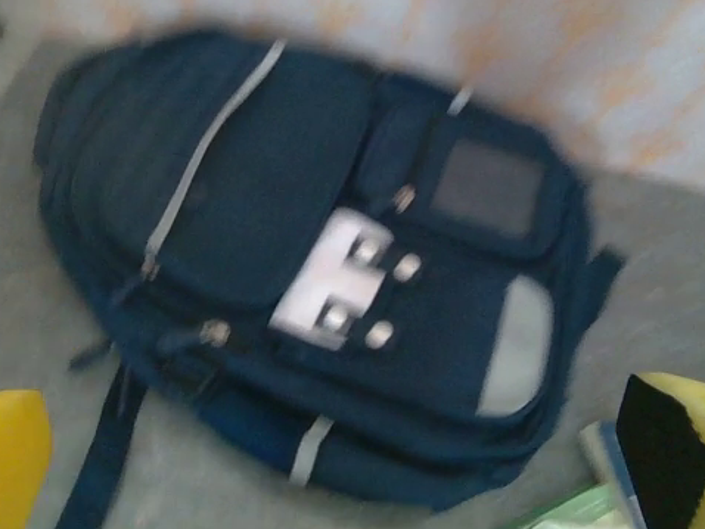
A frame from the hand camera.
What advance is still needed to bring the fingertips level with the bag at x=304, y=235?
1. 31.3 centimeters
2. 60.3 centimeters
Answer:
1
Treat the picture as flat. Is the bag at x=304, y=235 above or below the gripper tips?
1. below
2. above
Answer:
2
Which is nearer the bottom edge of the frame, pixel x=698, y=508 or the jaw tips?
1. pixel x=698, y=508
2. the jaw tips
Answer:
1
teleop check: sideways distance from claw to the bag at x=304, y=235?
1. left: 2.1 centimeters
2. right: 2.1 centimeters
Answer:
1
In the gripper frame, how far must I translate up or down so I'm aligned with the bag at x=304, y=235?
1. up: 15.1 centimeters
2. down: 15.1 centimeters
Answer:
2
